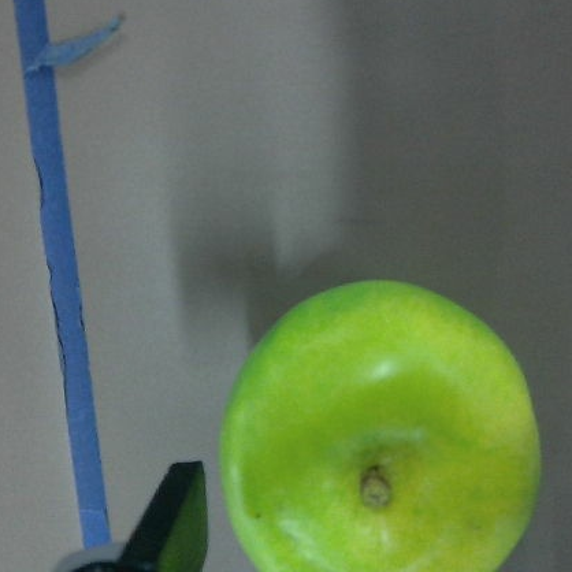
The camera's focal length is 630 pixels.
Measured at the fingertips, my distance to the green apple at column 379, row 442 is 2.9 cm.
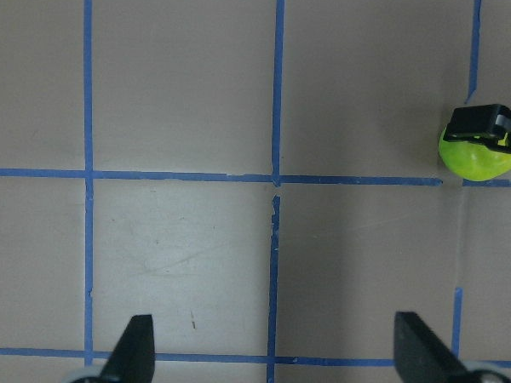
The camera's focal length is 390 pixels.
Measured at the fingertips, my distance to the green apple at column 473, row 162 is 38.4 cm.
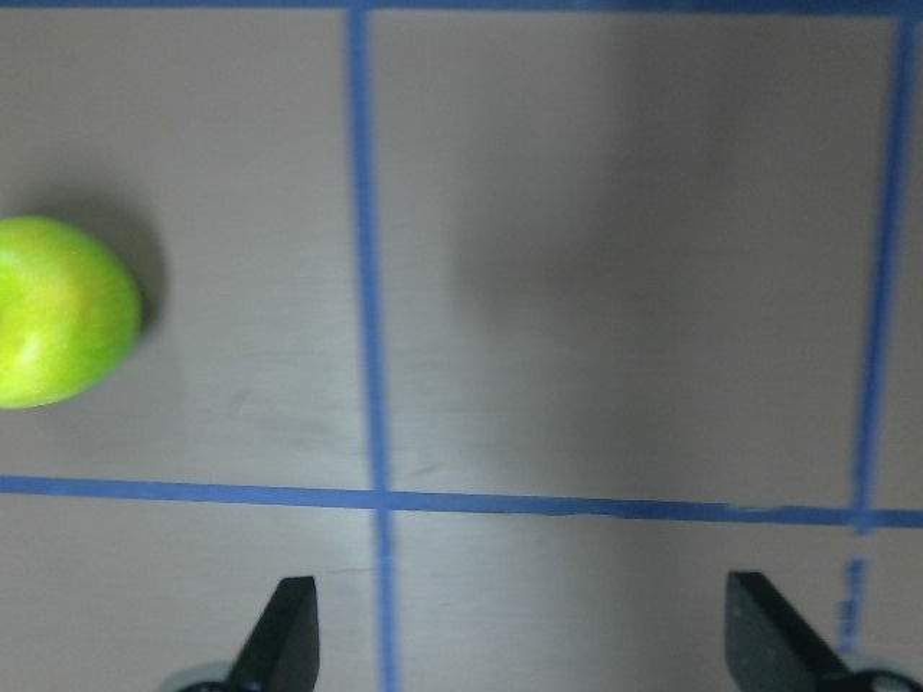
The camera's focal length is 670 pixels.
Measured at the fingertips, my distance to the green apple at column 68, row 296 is 23.6 cm.
